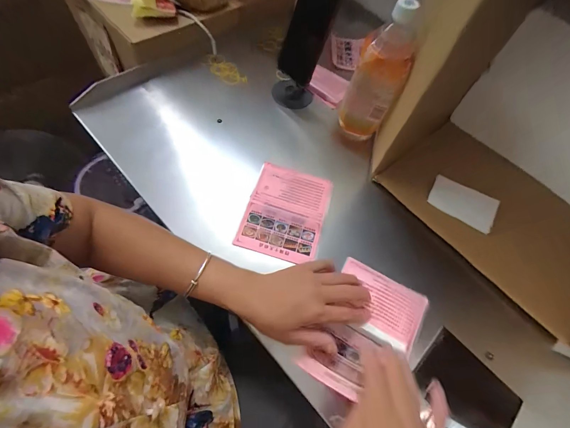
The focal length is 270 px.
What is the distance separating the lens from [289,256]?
0.390 m

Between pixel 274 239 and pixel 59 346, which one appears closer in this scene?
pixel 59 346

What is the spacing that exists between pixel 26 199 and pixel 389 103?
0.478 meters

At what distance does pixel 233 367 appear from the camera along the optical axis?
1.365 feet

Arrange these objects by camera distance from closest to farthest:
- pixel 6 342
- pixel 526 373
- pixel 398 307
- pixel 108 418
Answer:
pixel 6 342
pixel 108 418
pixel 398 307
pixel 526 373

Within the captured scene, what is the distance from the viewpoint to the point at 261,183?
0.441 meters

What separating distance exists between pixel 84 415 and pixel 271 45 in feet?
2.456

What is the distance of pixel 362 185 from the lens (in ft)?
1.569

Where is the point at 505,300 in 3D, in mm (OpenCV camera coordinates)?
(336, 132, 412)

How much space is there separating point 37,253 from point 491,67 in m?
0.661

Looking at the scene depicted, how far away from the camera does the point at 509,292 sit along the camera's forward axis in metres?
0.411

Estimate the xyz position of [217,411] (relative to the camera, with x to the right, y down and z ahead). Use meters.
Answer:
(-0.083, 0.242, 0.331)

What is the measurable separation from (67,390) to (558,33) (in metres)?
0.714

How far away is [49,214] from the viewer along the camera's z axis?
251 mm

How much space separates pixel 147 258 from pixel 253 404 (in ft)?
0.858

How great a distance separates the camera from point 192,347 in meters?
0.349

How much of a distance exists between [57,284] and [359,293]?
0.309 m

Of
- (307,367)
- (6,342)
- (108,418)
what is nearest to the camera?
(6,342)

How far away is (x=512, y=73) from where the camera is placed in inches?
18.31

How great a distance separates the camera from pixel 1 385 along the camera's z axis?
0.485 ft

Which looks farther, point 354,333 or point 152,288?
point 152,288

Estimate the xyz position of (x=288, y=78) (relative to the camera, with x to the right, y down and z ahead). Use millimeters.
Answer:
(8, -274, 549)

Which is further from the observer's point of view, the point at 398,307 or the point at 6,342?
the point at 398,307
